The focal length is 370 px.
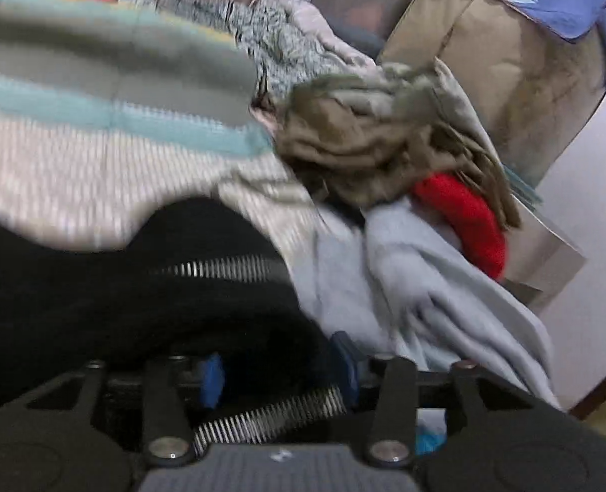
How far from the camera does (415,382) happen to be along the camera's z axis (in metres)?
0.08

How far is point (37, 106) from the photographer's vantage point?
0.28m

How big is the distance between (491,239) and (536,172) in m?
0.51

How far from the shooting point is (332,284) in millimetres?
266

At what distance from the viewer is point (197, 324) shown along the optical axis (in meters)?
0.10

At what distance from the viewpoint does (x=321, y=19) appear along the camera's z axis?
83.4 cm

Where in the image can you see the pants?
(36, 290)

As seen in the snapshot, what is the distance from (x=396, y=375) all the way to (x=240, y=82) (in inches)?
22.57

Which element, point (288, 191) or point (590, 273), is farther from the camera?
point (590, 273)

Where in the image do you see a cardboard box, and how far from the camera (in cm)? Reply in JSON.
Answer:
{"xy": [501, 59], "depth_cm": 51.2}

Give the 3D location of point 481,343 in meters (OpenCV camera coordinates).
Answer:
(0.120, 0.065, 0.225)

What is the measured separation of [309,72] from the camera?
0.66 metres

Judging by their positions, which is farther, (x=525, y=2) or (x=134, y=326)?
(x=525, y=2)

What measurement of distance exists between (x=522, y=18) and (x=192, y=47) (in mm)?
554

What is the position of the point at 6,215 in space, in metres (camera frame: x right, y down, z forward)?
(-0.166, -0.018, 0.162)

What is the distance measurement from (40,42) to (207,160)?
0.35 meters

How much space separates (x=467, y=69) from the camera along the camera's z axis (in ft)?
1.82

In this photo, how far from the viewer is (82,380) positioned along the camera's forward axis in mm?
73

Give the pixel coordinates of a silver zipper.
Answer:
(216, 267)

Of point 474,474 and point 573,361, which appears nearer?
point 474,474
